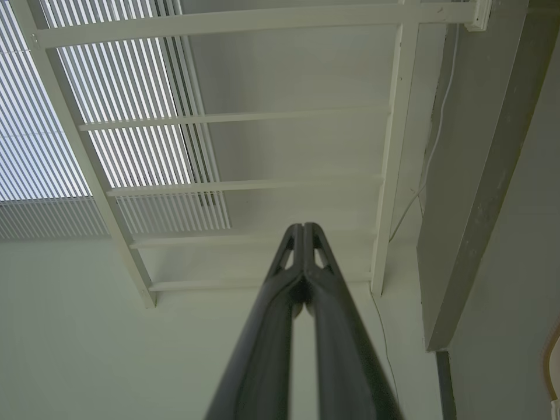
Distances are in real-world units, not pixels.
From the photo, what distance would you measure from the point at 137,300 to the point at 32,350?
435mm

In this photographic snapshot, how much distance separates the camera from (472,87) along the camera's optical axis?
63.1 centimetres

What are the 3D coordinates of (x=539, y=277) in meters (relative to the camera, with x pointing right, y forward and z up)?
(0.529, 0.543, -0.139)

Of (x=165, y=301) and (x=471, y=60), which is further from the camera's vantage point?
(x=165, y=301)

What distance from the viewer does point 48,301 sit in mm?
1144

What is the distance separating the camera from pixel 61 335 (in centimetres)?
109.2

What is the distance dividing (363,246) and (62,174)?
1172 millimetres

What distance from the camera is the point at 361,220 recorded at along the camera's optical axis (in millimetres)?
1104

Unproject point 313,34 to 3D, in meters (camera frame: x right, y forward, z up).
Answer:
(0.097, 0.810, 0.504)

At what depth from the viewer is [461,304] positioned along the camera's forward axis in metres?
0.831

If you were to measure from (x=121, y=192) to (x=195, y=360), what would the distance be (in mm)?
628

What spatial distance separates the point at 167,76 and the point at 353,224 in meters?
0.800

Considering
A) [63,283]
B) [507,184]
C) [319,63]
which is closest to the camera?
[507,184]

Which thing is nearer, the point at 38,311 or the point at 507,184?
the point at 507,184

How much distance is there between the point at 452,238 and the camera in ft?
2.493

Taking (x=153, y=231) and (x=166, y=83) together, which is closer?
(x=166, y=83)

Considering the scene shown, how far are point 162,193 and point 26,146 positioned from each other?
0.553m

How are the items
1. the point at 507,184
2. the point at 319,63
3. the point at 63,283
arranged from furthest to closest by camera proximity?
the point at 63,283
the point at 319,63
the point at 507,184

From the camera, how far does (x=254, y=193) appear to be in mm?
1080

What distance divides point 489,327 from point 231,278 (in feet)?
2.683

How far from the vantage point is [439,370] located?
3.088 feet

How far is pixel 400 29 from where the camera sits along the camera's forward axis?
59.3 centimetres

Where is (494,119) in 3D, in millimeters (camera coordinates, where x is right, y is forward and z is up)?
(442, 558, 187)
